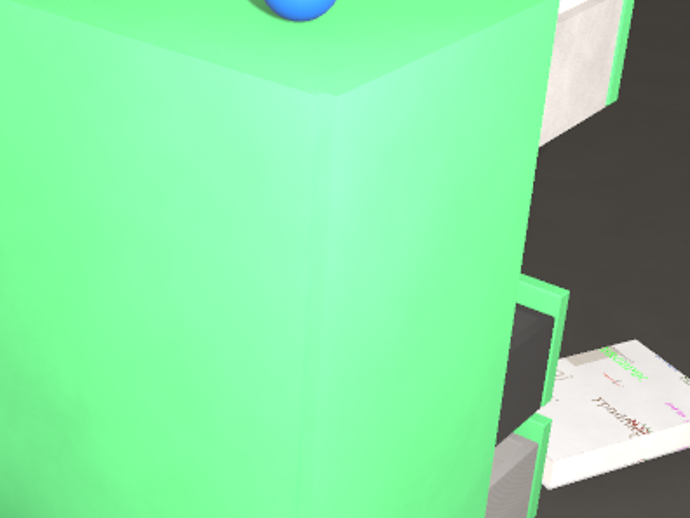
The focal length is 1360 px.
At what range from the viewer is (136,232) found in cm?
67.7

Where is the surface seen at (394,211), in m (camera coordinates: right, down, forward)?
(0.023, -0.022, 0.650)

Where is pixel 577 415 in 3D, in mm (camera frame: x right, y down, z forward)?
(193, 130, 1142)

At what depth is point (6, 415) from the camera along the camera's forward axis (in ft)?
2.648

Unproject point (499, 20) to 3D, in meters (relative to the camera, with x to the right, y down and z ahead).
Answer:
(0.074, -0.115, 0.679)

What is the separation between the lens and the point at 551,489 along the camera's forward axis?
109.7 cm

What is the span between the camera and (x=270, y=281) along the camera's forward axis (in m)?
0.634

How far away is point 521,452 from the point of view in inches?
38.72

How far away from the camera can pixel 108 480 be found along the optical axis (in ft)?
2.519

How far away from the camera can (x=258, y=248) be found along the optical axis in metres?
0.631

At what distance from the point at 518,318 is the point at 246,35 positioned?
1.233ft

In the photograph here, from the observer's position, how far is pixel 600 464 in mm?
1116

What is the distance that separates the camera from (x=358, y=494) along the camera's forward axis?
2.350 ft
